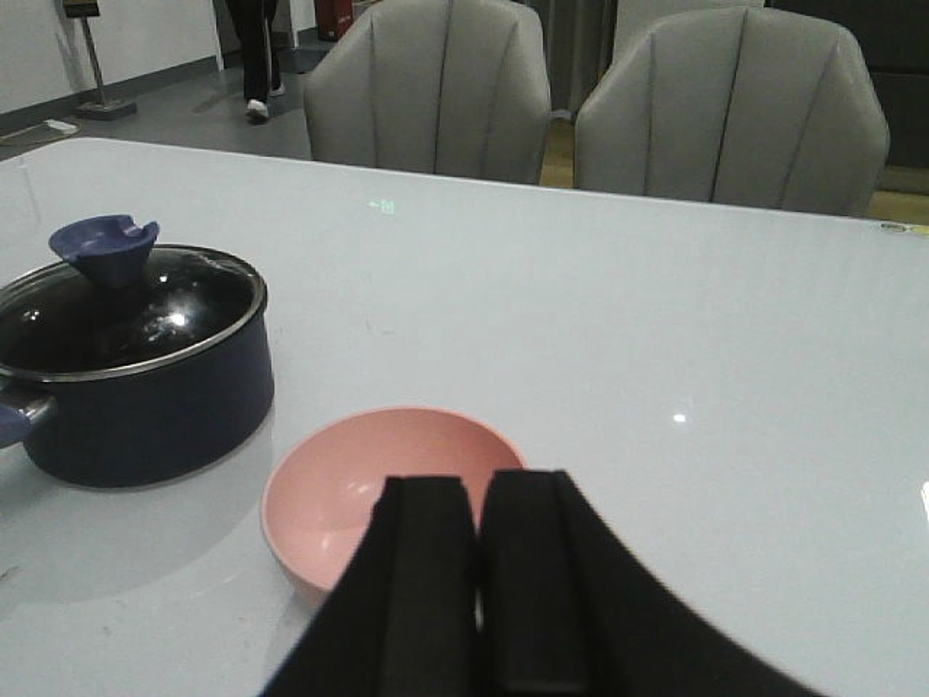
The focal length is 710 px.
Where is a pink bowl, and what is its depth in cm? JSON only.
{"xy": [324, 487], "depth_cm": 38.9}
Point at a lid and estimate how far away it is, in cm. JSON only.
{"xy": [68, 327], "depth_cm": 42.4}
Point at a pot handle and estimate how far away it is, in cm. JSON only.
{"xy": [23, 407], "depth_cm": 38.1}
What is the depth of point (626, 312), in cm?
62.9
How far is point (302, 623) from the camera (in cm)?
35.7
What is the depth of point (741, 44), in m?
1.196
